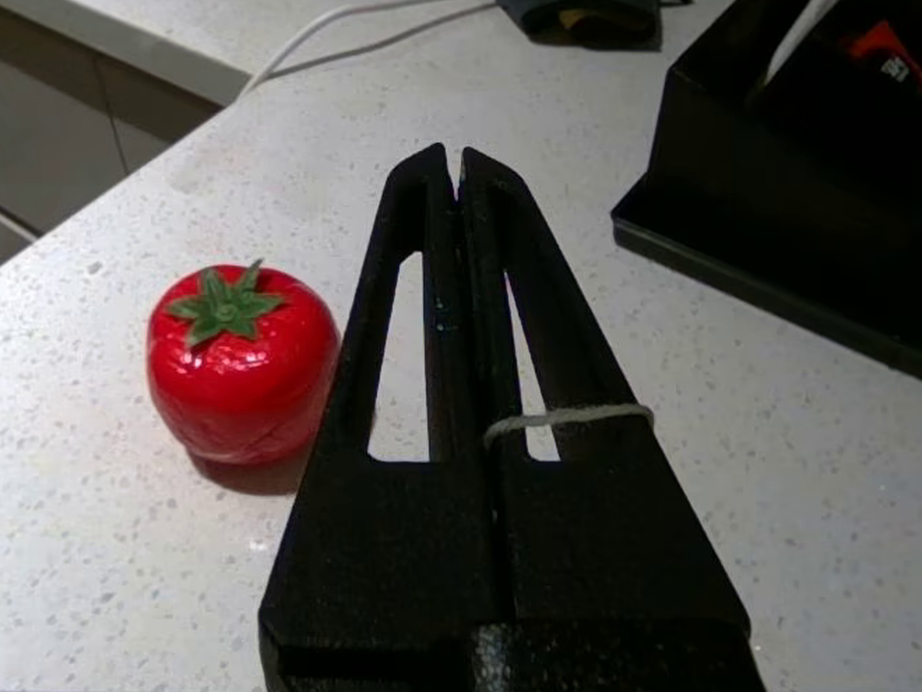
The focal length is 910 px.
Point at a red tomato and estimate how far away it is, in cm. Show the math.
Position in the image: (240, 340)
Edges: (243, 267), (243, 463)
Size in the image = 463 − 267 = 196 px
True size ≈ 7.3 cm
Depth = focal length × true size / size in the image = 910 × 7.3 / 196 = 33.9 cm
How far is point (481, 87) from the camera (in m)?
0.547
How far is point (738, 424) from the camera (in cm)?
37.0
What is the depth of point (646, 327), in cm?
40.8
